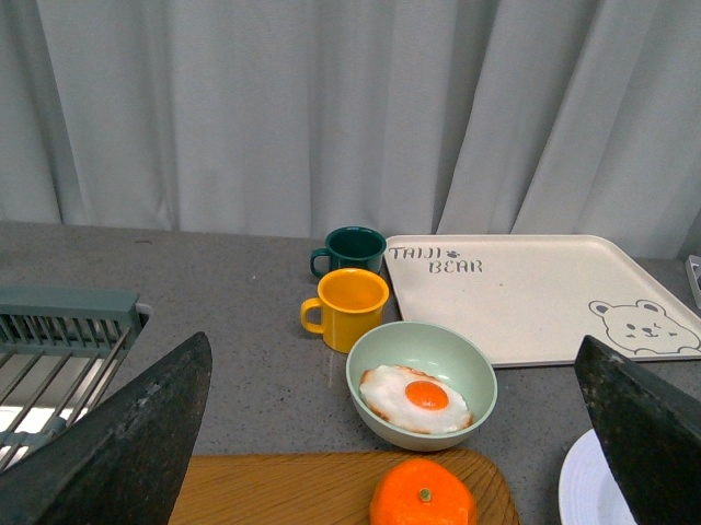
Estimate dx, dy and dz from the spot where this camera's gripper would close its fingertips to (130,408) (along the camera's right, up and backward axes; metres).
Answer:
(-0.047, -0.005, 0.030)

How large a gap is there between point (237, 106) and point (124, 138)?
172 mm

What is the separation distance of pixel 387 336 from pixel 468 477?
0.15m

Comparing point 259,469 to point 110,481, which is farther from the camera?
point 259,469

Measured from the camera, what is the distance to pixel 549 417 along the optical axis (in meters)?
0.43

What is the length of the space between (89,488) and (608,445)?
0.306 feet

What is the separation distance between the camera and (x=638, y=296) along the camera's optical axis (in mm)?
609

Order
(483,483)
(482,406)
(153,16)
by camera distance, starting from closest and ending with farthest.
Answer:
(483,483) < (482,406) < (153,16)

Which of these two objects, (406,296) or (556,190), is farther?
(556,190)

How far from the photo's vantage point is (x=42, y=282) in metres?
0.58

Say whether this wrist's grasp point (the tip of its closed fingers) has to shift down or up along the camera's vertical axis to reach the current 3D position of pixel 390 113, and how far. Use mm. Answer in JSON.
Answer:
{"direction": "up", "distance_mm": 225}

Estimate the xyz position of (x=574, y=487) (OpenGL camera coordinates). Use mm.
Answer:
(175, -170, -337)

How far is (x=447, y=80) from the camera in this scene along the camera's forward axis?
0.55 meters

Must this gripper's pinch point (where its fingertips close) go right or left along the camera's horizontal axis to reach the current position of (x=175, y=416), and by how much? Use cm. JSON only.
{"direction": "left", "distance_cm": 4.3}

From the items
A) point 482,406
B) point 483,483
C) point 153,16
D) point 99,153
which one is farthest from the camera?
point 99,153

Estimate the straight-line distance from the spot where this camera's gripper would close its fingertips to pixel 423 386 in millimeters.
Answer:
340

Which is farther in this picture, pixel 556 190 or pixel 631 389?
pixel 556 190

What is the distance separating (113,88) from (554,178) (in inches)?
24.60

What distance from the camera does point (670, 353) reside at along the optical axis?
0.51 meters

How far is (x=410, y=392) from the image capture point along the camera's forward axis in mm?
417

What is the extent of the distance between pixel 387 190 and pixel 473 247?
6.70 inches

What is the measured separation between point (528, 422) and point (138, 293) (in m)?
0.48

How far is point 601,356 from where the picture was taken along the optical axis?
9.0 cm

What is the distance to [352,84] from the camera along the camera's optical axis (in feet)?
1.86

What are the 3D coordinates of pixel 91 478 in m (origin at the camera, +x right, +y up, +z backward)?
(-0.036, -0.029, -0.061)

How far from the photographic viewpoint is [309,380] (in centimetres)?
45.2

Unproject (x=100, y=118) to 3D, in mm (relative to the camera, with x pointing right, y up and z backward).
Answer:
(-339, 205, -590)
